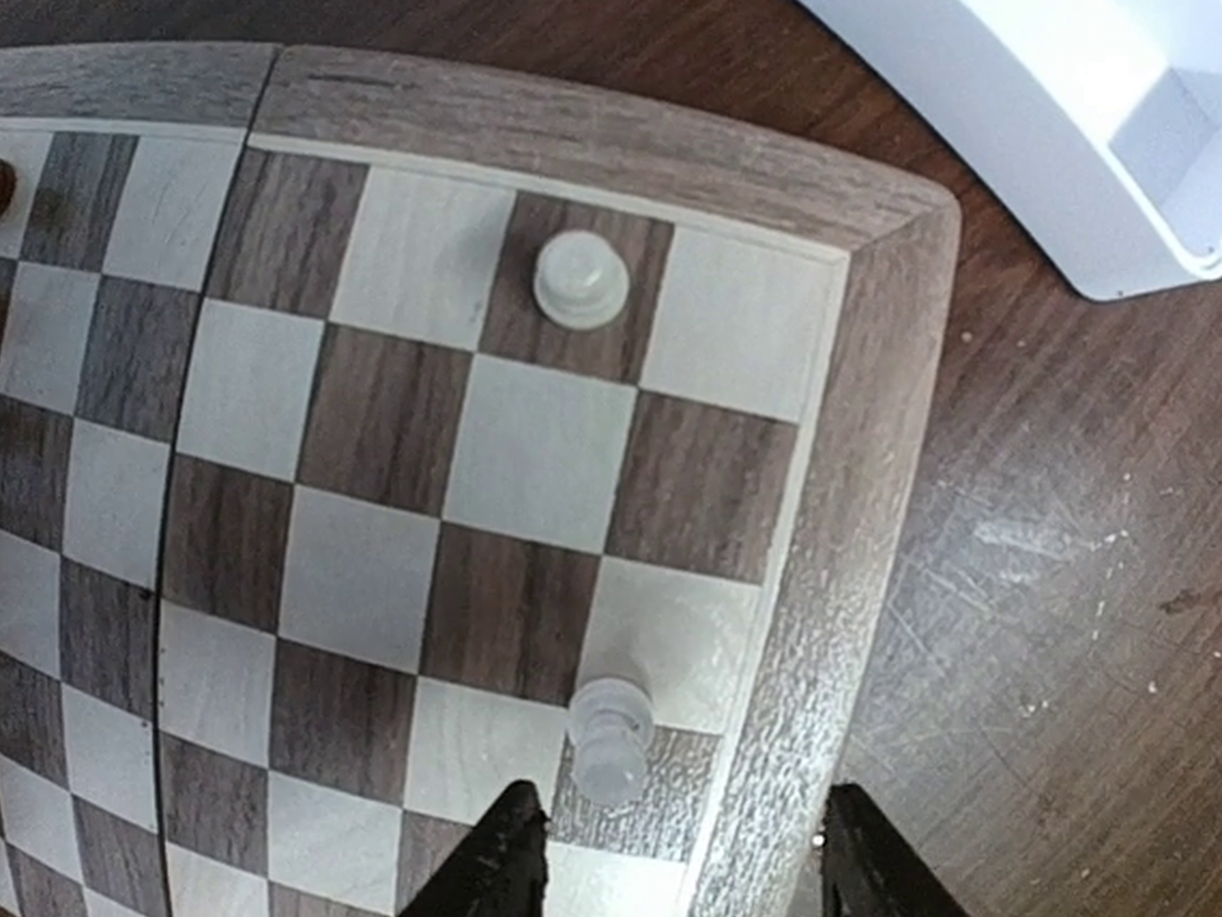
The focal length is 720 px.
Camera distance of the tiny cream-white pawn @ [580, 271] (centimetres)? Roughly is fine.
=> ~12 centimetres
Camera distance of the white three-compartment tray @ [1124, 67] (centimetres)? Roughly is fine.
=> ~16 centimetres
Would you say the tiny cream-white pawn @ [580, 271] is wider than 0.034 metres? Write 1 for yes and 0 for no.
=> 0
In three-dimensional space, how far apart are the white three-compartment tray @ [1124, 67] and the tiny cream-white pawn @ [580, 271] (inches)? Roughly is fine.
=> ~6 inches
